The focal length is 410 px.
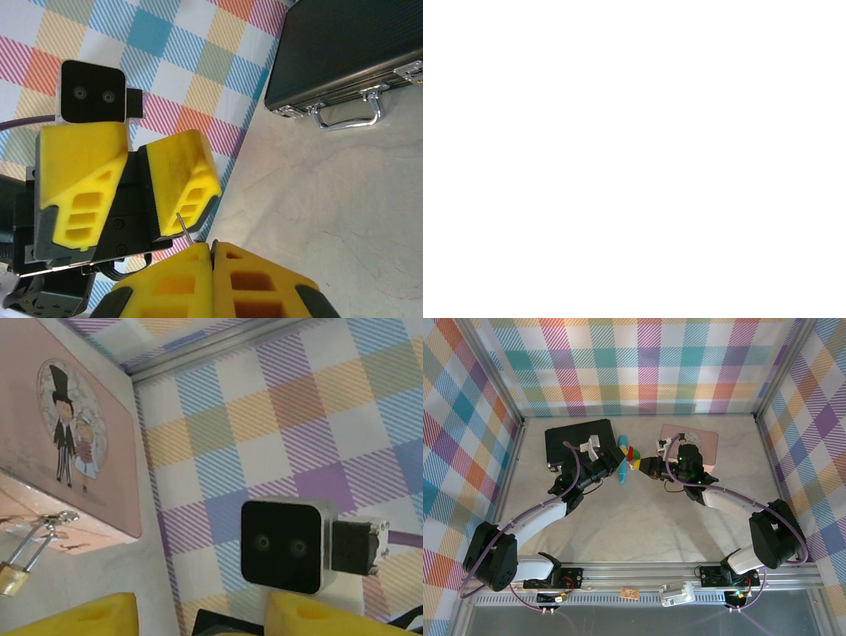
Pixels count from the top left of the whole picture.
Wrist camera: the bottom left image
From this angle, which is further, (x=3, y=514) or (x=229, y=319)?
(x=229, y=319)

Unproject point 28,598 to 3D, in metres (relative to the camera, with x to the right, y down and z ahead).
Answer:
(-0.177, 0.118, 0.397)

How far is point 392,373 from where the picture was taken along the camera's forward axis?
0.73 metres

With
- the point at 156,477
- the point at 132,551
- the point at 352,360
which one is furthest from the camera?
the point at 156,477

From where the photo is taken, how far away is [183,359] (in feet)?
2.72

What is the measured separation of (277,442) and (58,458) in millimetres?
496

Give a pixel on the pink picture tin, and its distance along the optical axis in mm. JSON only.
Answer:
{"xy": [25, 415], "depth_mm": 329}

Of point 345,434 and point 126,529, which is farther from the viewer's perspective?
point 345,434

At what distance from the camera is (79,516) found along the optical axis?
37.4 cm

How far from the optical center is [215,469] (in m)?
0.81

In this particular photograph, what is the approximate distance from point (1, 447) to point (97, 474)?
0.13 metres

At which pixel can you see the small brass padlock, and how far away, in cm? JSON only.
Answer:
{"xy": [10, 575], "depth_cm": 35.3}

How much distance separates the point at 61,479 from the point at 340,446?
1.753 feet

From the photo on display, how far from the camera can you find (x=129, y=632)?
0.08m

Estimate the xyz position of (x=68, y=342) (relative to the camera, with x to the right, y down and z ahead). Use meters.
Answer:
(-0.218, -0.206, 0.613)

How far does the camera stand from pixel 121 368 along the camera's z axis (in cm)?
83.9

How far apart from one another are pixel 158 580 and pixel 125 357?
43.6cm

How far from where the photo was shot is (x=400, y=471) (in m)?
0.71

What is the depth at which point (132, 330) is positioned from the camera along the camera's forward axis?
0.73 m
